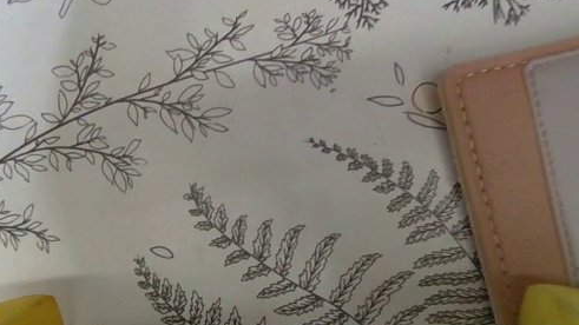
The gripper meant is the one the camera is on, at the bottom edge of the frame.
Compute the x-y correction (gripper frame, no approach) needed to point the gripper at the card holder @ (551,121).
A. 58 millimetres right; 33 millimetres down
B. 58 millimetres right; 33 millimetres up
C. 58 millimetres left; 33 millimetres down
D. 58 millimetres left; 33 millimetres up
B. 58 millimetres right; 33 millimetres up
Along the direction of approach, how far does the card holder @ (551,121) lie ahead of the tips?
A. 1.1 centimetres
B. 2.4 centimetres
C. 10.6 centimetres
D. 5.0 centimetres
B. 2.4 centimetres
